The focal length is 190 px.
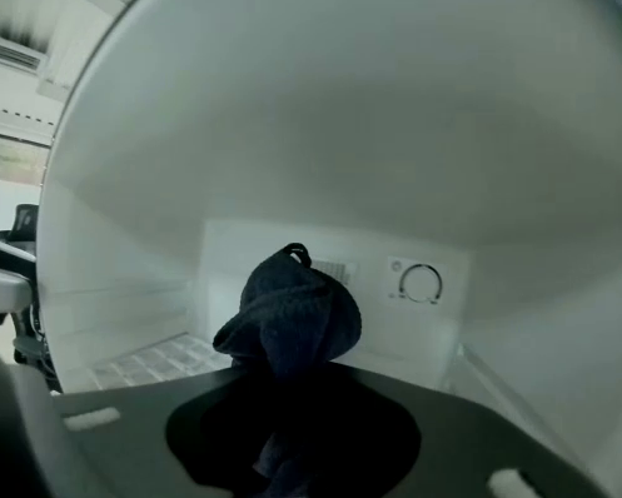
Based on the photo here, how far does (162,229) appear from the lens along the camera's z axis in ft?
0.633

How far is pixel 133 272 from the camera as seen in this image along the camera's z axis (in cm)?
16.1

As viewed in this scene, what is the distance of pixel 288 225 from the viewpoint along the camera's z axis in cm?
22.0

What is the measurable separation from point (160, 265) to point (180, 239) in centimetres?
4.4

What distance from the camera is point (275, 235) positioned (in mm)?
227

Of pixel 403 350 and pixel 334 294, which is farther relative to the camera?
pixel 403 350

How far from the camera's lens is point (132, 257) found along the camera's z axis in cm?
15.9

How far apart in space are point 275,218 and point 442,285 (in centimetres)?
19.4

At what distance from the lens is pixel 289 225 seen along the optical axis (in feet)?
0.720

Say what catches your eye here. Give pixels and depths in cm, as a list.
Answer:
- bunched dark blue cloth [293,309]: 8.7 cm
- thermostat dial [419,283]: 18.2 cm

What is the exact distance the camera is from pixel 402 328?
0.183 metres

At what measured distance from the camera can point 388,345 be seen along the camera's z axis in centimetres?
18.5

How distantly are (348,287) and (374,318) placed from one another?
4.5cm

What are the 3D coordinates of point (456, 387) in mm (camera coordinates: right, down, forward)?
(146, 130, 131)

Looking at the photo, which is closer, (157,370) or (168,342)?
(157,370)

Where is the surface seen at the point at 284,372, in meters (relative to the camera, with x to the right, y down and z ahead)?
(-0.012, 0.059, 0.078)

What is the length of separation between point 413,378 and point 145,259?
0.340 m

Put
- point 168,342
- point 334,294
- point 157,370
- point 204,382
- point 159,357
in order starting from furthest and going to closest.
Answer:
point 168,342, point 159,357, point 157,370, point 334,294, point 204,382
